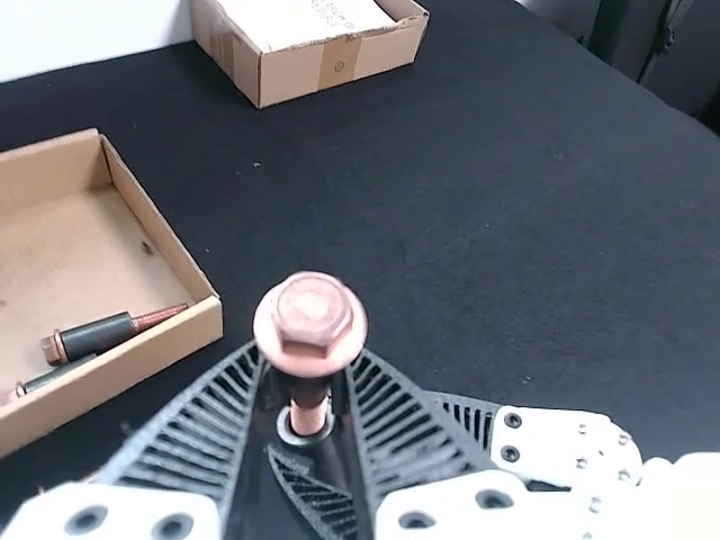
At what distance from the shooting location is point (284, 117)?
445 millimetres

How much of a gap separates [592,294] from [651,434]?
11.1 cm

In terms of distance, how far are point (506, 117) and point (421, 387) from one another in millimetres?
335

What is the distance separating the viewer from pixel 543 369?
34.9 cm

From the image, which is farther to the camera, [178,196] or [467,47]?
[467,47]

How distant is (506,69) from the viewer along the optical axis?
597 millimetres

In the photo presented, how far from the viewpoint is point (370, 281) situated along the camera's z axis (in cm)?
35.8

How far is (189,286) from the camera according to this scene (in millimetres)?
305

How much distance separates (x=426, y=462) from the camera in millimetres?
83

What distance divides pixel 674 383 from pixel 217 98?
0.420 m

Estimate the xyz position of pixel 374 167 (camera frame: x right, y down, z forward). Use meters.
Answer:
(0.021, -0.080, 0.434)

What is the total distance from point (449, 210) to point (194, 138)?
0.212 m

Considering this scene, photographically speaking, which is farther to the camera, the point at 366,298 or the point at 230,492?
the point at 366,298

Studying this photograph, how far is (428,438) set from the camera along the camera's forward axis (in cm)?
8.7

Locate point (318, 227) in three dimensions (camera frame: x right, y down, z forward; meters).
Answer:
(-0.022, -0.025, 0.376)

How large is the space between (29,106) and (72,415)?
9.72 inches

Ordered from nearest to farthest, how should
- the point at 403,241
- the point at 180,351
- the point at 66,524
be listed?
the point at 66,524, the point at 180,351, the point at 403,241

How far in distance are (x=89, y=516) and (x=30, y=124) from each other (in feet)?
1.238

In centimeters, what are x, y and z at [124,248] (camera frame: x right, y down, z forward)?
(-14.1, -0.9, 32.2)

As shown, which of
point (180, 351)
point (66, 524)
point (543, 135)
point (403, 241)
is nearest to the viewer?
point (66, 524)

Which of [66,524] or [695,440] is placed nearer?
[66,524]

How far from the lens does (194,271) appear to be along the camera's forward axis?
0.286 metres

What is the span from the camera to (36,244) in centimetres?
30.8
